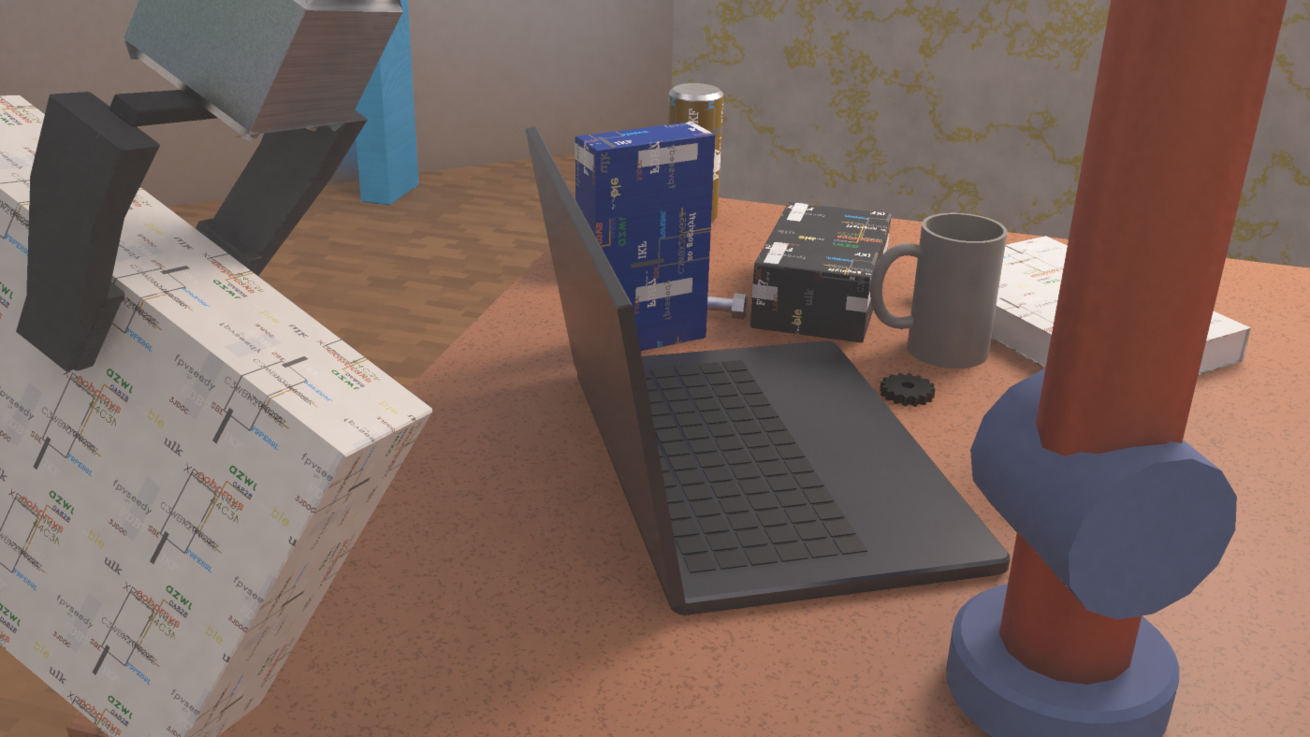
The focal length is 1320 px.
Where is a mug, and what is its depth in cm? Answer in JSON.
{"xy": [949, 289], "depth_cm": 102.2}
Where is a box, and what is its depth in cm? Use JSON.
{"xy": [653, 222], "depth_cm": 101.8}
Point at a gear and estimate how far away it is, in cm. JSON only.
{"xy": [907, 389], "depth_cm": 99.9}
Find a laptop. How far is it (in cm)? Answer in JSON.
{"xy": [753, 453], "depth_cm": 89.8}
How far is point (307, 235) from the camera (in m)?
3.334
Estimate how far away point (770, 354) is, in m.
1.037
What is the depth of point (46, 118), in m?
0.390
